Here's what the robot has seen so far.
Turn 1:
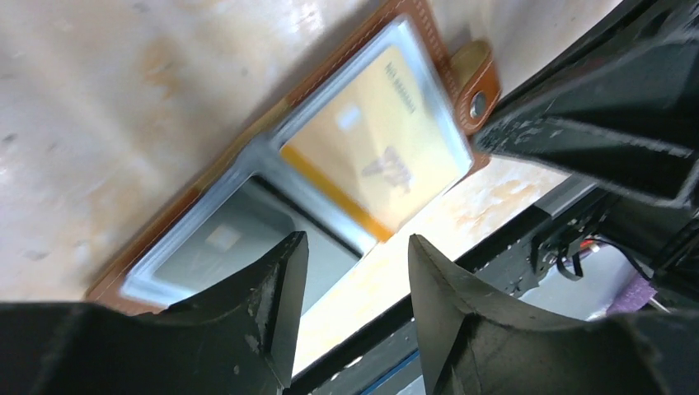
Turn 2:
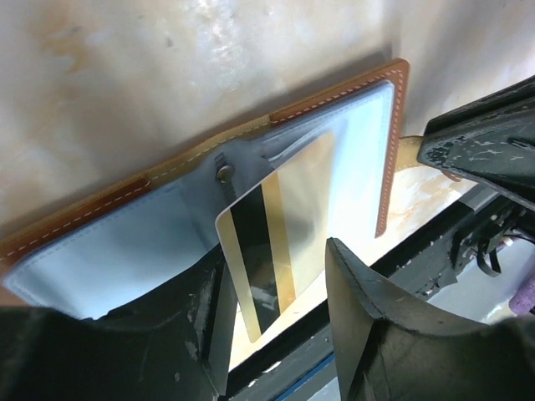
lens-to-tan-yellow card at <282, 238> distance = 135 millimetres.
